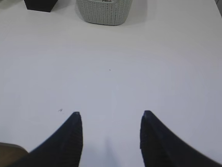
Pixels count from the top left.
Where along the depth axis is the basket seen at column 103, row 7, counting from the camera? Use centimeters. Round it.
about 47cm
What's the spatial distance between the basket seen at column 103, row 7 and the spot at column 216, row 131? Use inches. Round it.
about 14in
